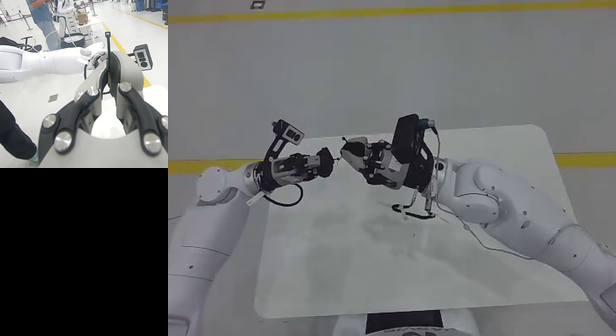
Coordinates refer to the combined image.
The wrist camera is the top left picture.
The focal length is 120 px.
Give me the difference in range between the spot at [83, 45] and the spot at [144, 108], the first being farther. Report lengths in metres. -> about 2.79 meters
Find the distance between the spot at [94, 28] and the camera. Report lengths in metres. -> about 3.78 meters
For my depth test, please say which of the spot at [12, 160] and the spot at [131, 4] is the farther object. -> the spot at [131, 4]
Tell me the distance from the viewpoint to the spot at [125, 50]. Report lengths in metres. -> about 2.25 meters
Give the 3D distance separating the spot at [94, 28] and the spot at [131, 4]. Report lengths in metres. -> about 2.40 meters
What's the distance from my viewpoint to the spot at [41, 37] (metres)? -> about 4.21 meters
